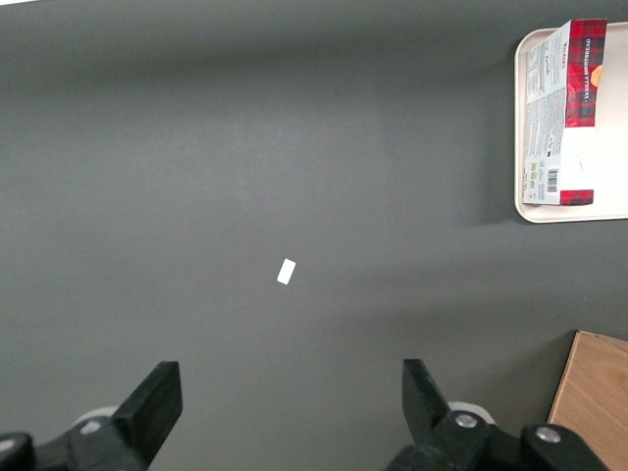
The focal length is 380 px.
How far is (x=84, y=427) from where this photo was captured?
9.9cm

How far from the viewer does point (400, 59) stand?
0.521 metres

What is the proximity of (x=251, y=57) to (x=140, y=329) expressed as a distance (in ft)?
1.439

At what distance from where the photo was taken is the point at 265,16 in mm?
519

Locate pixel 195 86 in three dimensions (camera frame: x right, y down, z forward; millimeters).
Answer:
(-171, -218, 537)

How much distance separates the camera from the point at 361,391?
59.6cm

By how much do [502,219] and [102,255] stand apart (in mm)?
597

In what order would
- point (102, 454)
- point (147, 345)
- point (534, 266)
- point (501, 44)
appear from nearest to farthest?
point (102, 454)
point (501, 44)
point (534, 266)
point (147, 345)

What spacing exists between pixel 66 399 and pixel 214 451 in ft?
0.835

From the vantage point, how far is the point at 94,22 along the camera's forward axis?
1.725 ft

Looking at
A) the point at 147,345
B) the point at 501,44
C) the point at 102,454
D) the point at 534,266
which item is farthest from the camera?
the point at 147,345

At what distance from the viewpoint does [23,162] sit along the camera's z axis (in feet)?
1.829

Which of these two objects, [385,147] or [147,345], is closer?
[385,147]

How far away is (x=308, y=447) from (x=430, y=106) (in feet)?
1.833

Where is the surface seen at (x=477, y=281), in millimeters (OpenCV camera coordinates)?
(237, 60, 561)

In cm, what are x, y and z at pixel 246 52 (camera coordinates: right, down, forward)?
(-9.7, -26.2, 52.7)

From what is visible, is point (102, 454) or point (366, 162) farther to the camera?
point (366, 162)

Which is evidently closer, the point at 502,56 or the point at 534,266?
the point at 502,56

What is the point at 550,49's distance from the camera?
45.4 centimetres

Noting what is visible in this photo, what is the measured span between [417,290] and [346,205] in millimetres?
166

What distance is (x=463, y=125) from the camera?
0.530m

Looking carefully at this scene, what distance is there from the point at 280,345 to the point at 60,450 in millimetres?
506

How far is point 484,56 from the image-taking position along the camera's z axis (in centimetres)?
51.5
